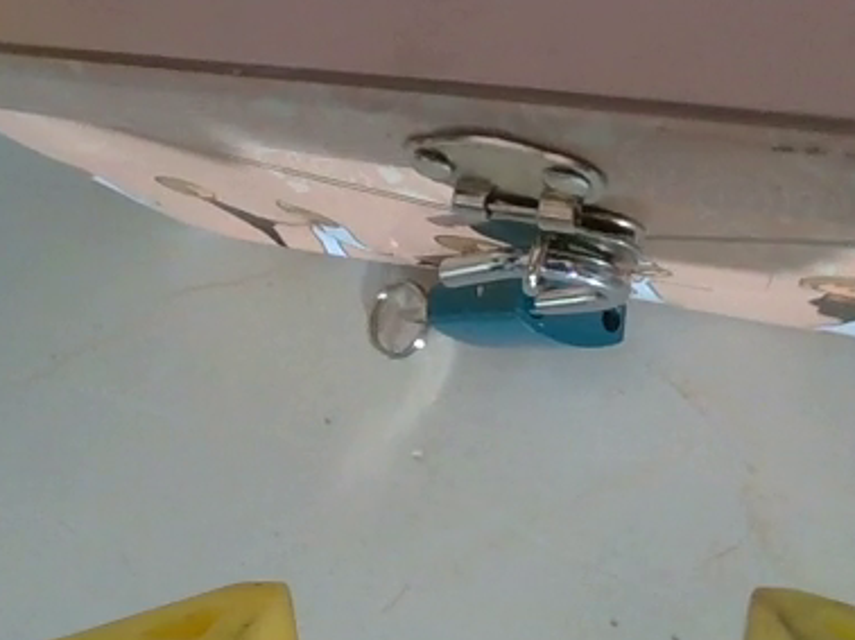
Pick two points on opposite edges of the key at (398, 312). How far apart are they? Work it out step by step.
True span: about 1.5 cm
Edges: (398, 283), (398, 358)
Span in pixels = 358 - 283 = 75 px
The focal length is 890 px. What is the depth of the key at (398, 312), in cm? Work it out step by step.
Depth = focal length * true span / span in pixels = 890 * 1.5 / 75 = 17.8 cm
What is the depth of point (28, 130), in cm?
14.5
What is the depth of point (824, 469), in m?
0.15
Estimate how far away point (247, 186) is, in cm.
14.5
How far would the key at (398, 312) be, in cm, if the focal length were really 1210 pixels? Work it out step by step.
Depth = focal length * true span / span in pixels = 1210 * 1.5 / 75 = 24.2 cm
